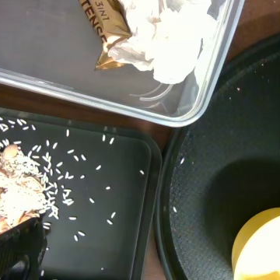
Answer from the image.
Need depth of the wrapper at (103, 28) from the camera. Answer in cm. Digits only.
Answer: 21.1
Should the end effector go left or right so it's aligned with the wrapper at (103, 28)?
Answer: left
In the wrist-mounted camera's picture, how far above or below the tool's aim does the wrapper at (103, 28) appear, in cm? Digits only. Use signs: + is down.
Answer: -6.4
